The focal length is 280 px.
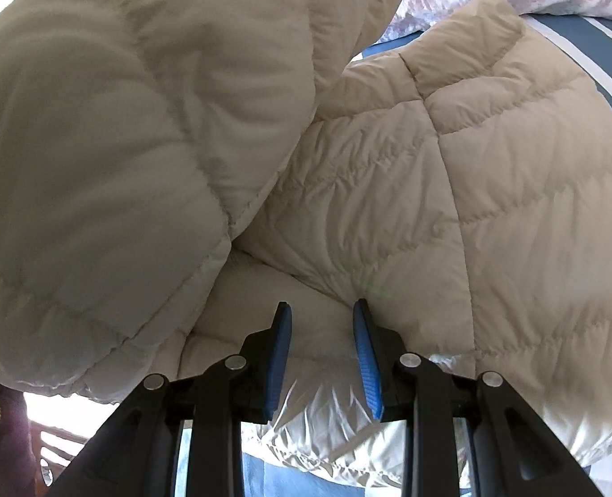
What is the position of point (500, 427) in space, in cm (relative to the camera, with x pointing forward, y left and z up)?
(4.4, -4.6, -4.5)

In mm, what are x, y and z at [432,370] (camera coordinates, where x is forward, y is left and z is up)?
(67, -35, -35)

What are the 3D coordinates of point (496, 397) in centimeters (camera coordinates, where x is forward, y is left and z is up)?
(5.3, -5.0, -4.1)

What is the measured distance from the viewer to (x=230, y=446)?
0.048 metres

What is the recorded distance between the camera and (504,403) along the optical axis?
50 mm

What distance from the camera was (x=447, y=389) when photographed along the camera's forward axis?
60mm

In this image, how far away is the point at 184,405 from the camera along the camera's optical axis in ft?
0.206

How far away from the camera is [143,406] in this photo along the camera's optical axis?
0.184 feet

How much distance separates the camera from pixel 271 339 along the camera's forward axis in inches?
3.46

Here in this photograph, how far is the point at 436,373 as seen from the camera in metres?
0.066

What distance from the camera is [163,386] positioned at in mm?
64

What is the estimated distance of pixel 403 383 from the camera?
0.067 m

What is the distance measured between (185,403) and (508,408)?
0.088 m
